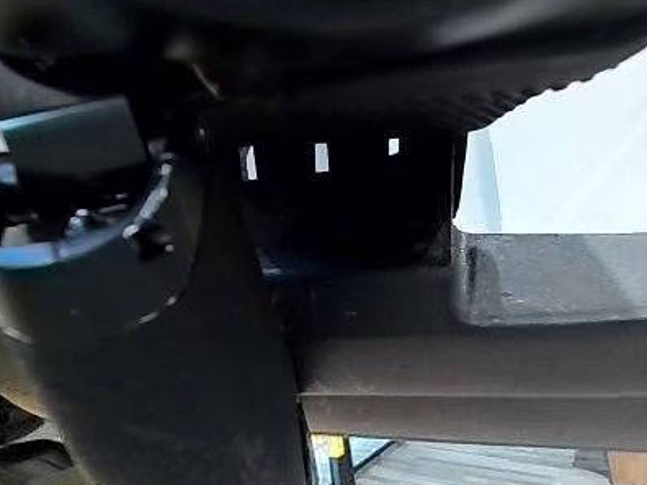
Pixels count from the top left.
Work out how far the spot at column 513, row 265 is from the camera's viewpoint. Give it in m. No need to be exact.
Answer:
0.09 m.
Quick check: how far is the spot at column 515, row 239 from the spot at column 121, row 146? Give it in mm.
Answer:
70 mm.
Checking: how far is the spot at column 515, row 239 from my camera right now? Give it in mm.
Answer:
93 mm.
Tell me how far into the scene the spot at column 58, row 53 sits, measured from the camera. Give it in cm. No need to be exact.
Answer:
5 cm.
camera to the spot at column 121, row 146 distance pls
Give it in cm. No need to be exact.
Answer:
6 cm.
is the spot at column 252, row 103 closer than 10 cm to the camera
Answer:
Yes.
